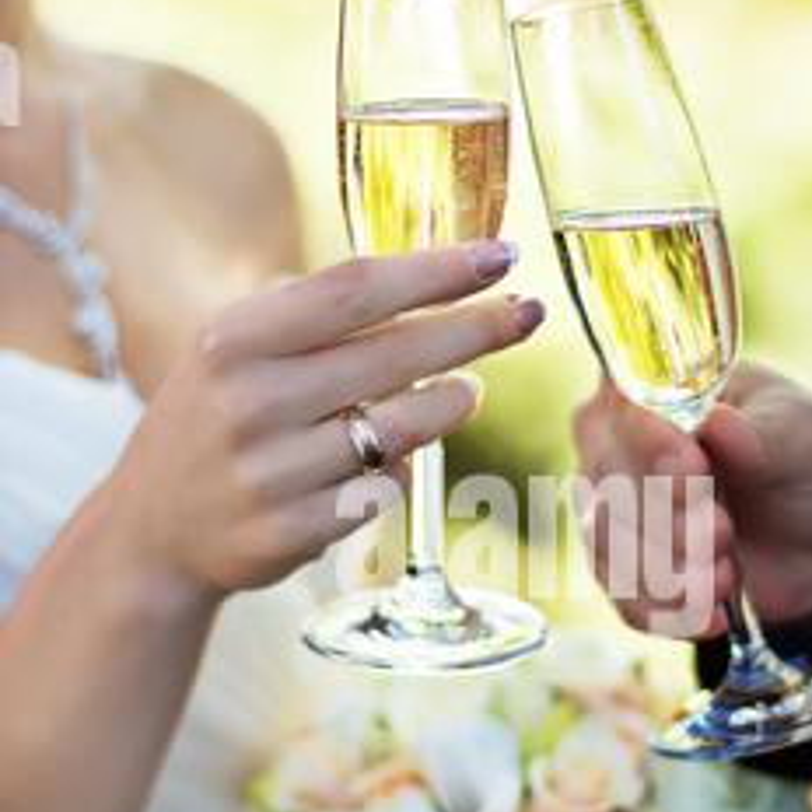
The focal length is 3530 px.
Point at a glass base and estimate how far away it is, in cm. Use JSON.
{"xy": [425, 628], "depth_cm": 106.7}
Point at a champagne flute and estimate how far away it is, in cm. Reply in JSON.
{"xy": [425, 204], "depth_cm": 97.8}
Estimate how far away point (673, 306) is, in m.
1.01
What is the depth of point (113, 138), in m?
1.25
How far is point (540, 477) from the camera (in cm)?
131.3
